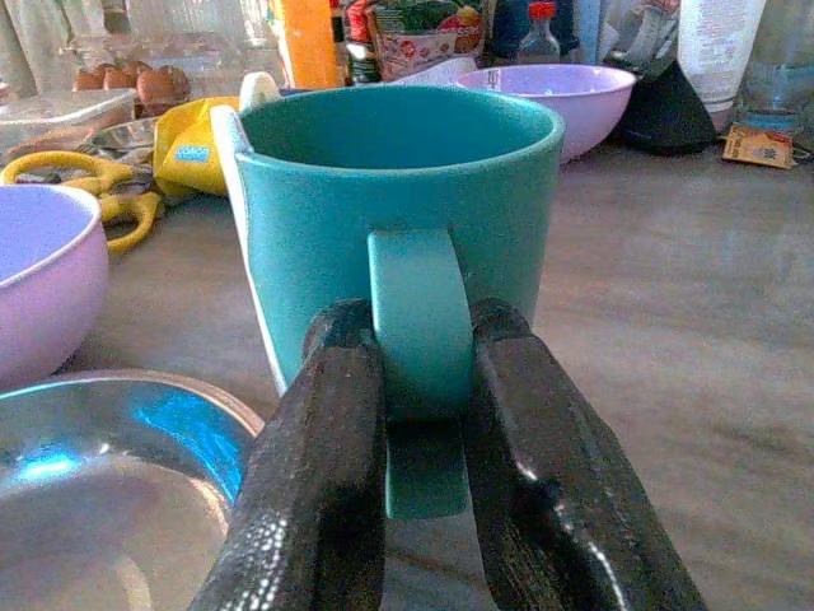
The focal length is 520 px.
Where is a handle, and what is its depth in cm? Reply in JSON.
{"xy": [422, 325], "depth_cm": 7.8}
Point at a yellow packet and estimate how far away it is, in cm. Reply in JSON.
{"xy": [751, 145], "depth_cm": 38.8}
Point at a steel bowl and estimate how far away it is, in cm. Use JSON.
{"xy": [122, 463], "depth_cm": 17.0}
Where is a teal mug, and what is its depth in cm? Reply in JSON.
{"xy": [402, 197], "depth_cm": 9.0}
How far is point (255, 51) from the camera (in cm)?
61.5
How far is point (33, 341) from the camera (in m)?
0.182
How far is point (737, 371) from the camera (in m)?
0.196
